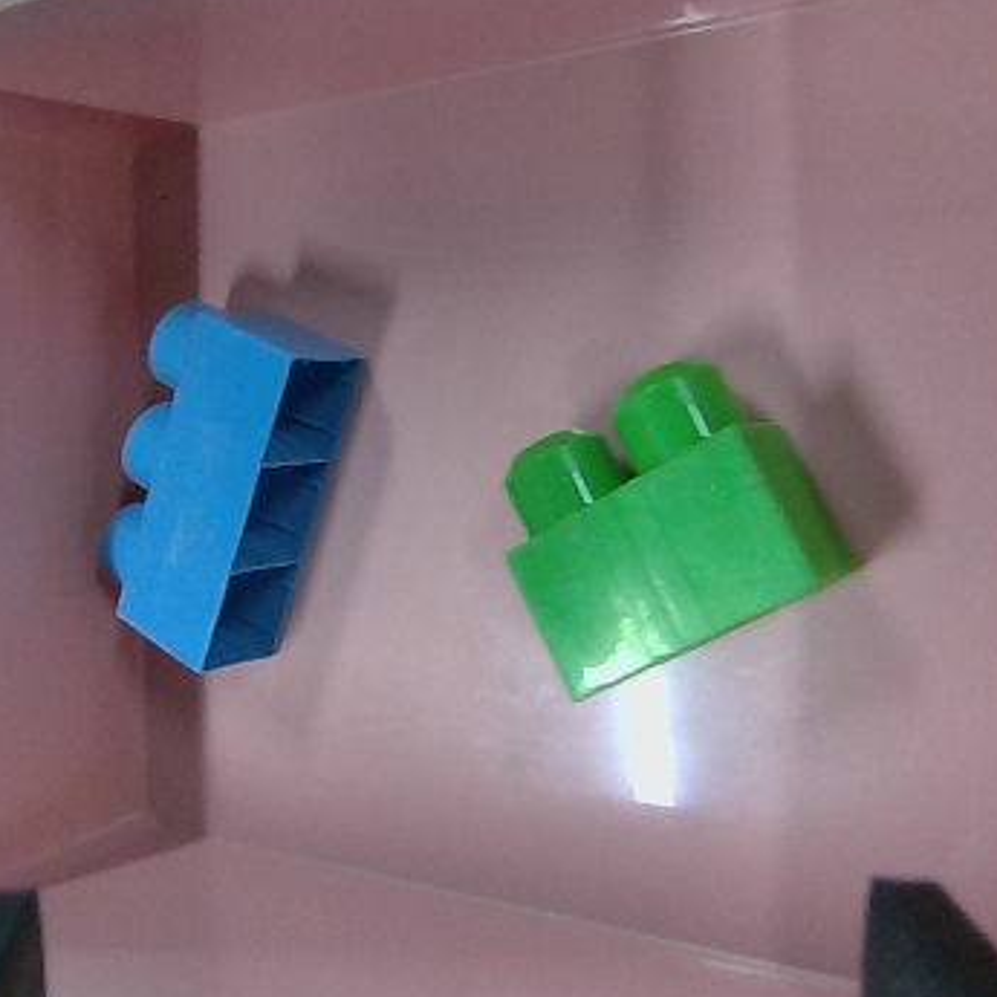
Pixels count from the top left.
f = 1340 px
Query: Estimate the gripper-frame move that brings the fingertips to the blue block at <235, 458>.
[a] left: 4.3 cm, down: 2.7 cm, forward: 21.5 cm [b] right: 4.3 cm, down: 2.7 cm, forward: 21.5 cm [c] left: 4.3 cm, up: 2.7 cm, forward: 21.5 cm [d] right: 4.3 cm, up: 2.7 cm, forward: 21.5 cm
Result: c
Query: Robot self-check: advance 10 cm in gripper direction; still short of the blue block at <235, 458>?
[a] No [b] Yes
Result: b
